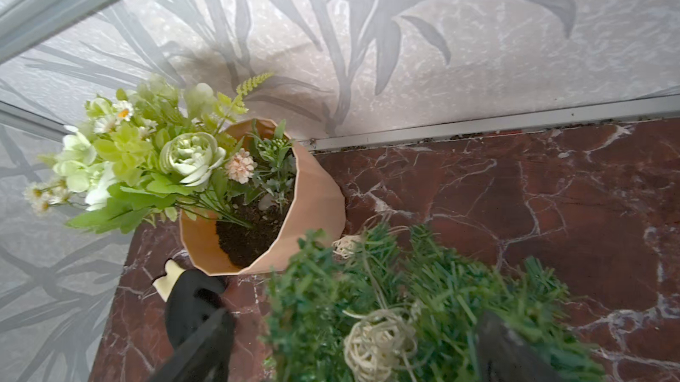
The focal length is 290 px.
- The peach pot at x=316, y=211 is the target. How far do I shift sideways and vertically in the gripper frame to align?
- Left 48 millimetres, down 140 millimetres.
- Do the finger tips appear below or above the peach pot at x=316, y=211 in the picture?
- Below.
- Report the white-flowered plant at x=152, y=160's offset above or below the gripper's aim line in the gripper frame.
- Down 36 millimetres.
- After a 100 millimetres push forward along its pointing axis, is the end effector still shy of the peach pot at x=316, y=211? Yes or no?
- Yes.
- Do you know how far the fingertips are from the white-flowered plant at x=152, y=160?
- 265 millimetres.
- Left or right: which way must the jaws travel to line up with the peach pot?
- Left.
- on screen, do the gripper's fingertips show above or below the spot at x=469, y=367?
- Above.
